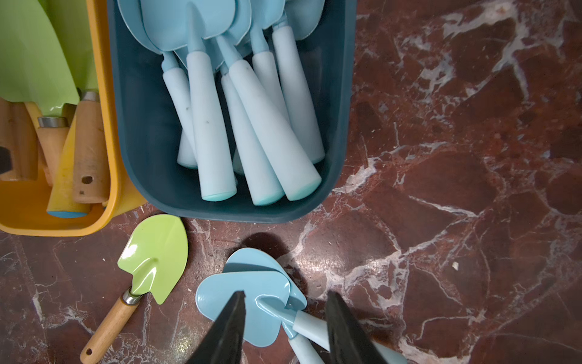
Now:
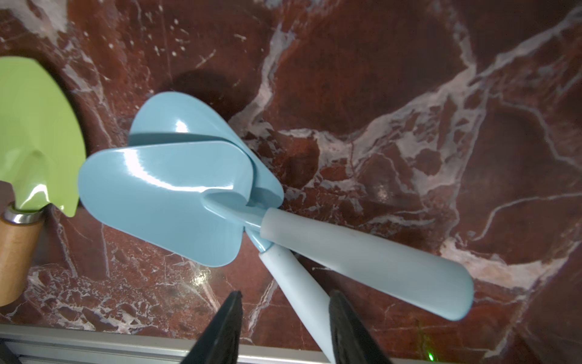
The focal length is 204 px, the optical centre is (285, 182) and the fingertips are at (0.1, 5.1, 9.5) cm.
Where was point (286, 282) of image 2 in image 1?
[304, 360]
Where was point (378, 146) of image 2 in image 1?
[358, 280]
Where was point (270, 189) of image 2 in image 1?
[298, 298]
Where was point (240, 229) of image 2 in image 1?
[279, 322]
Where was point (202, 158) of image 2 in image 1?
[263, 280]
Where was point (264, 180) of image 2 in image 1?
[294, 292]
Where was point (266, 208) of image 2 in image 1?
[296, 310]
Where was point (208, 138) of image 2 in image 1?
[266, 269]
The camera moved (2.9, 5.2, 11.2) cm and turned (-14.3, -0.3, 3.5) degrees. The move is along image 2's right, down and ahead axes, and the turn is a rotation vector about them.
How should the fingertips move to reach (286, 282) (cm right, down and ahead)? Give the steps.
Same point in image 1: (304, 360)
Lens distortion: small
Without the rotation = (304, 360) rotated by (14.3, 0.3, -3.5) degrees = (310, 284)
Disparity in x = 310 − 286 = 24 px
Pixels from centre = 310 − 285 = 25 px
Depth = (focal length × move right − pixels from centre × move ahead) / disparity = (204 × 2.9 − 25 × 11.2) / 24 = (591.6 − 280) / 24 = 311.6 / 24 = 13.0 cm
Right of the camera ≈ 0.0 cm
Down from the camera ≈ 5.9 cm
From the fingertips = (right, down, depth) − fingertips = (0.0, 5.9, 13.0) − (0.1, 5.1, 9.5) = (-0.1, 0.8, 3.5) cm
Between the fingers? no
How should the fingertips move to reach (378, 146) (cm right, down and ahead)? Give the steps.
Same point in image 1: (358, 280)
Lens distortion: small, but non-square pixels can throw off triangulation
Depth ≈ 10.9 cm
Right of the camera = (x − centre x) × depth / focal length = (378 − 285) × 10.9 / 204 = 5.0 cm
Down from the camera = (y − centre y) × depth / focal length = (146 − 182) × 10.9 / 204 = -1.9 cm
From the fingertips = (right, down, depth) − fingertips = (5.0, -1.9, 10.9) − (0.1, 5.1, 9.5) = (4.9, -7.0, 1.4) cm
Between the fingers? no
